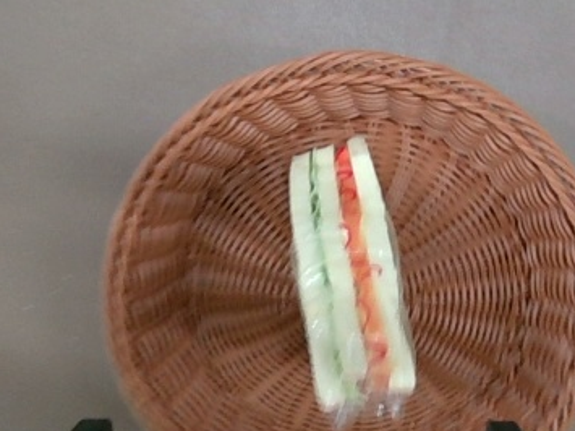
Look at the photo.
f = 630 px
depth from camera for point column 115, row 41
(in centimetres)
=> The photo places point column 115, row 41 at a depth of 39.9 cm.
depth from camera for point column 349, row 399
(in centimetres)
=> The photo places point column 349, row 399 at a depth of 28.5 cm.
depth from camera for point column 242, row 190
(in centimetres)
=> The photo places point column 242, row 190 at a depth of 39.6 cm.
depth from camera for point column 140, row 378
(in centimetres)
=> The photo places point column 140, row 378 at a depth of 38.6 cm.
depth from camera for point column 455, row 336
(in centimetres)
=> The photo places point column 455, row 336 at a depth of 39.5 cm.
depth from camera for point column 209, row 49
(in centimetres)
=> The photo places point column 209, row 49 at a depth of 39.3 cm.
